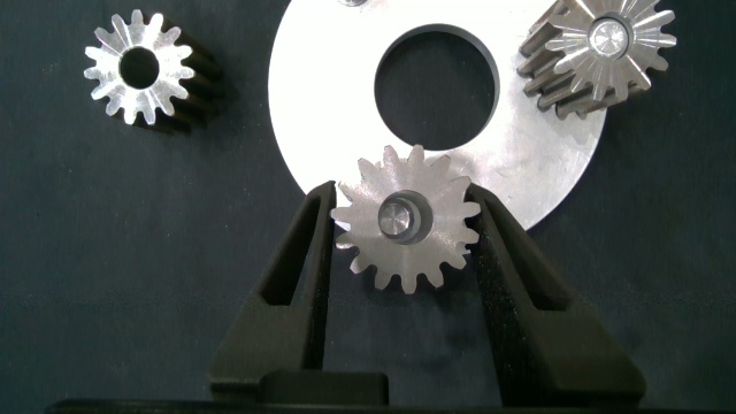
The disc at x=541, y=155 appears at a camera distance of 15.3 centimeters.
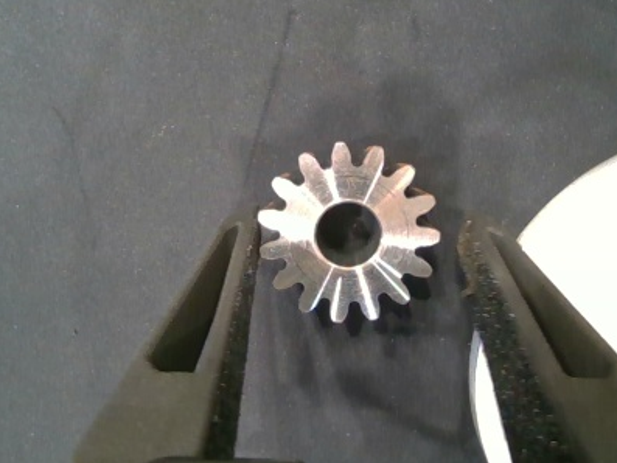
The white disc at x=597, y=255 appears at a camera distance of 13.1 centimeters.
